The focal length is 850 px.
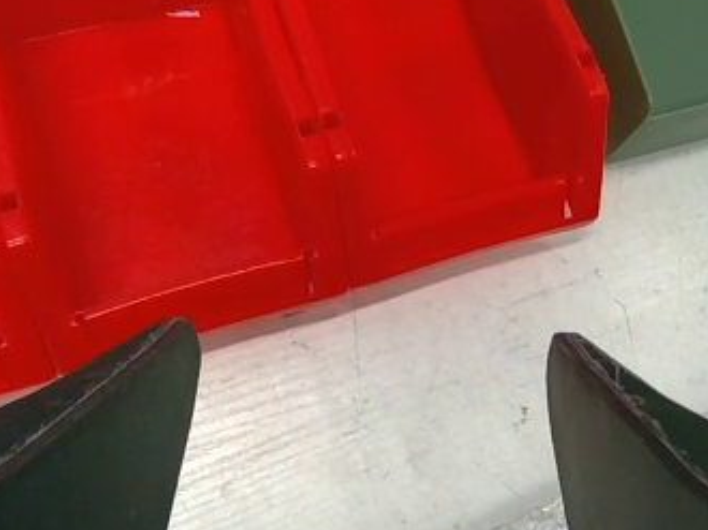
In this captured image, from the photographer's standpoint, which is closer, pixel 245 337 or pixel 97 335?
pixel 97 335

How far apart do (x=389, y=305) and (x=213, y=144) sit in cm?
11.1

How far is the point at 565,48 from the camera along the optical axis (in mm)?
350

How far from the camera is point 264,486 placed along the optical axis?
360mm

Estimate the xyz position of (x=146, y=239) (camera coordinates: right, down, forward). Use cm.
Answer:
(-9.2, -1.2, 38.1)

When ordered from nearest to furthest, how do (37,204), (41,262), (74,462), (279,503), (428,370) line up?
(74,462) < (41,262) < (37,204) < (279,503) < (428,370)

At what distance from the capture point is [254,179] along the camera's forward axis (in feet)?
1.295

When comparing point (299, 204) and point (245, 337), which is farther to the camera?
point (245, 337)

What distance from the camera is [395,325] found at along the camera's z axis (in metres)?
0.386

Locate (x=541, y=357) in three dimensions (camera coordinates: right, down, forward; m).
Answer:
(0.087, 0.043, 0.389)

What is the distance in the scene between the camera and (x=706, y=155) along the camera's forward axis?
429 mm

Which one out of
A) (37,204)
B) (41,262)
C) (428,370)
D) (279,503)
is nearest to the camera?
(41,262)

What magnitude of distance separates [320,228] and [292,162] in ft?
0.096

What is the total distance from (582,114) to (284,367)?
16.9 cm

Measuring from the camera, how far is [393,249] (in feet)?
1.156

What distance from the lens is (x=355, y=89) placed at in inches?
16.28

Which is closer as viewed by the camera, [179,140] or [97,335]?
[97,335]

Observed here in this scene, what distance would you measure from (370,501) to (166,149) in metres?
0.184

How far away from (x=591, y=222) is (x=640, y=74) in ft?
0.226

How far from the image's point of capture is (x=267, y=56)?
331 mm

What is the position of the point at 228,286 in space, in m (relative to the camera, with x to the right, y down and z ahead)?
(-0.049, 0.008, 0.338)

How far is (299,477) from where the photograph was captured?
36.2cm

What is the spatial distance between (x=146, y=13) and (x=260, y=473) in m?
0.222
